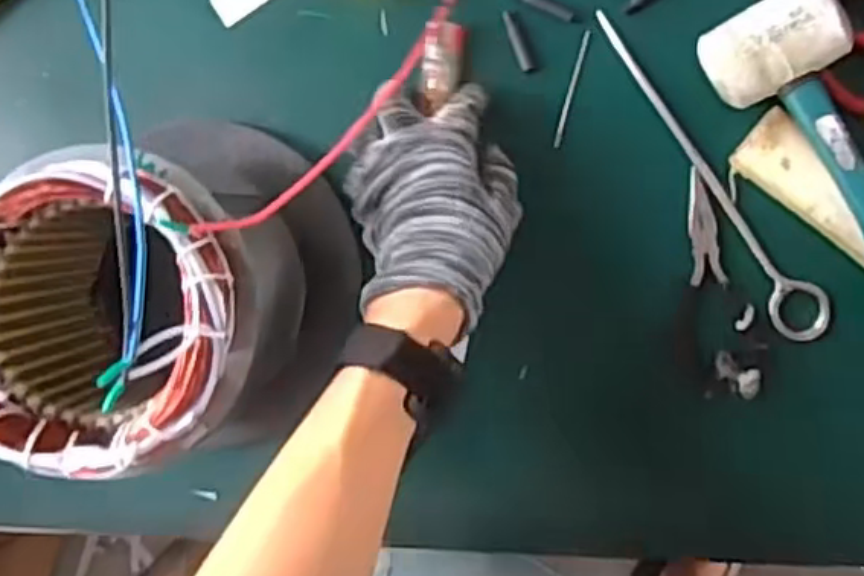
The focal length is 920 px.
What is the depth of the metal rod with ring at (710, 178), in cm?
54.0
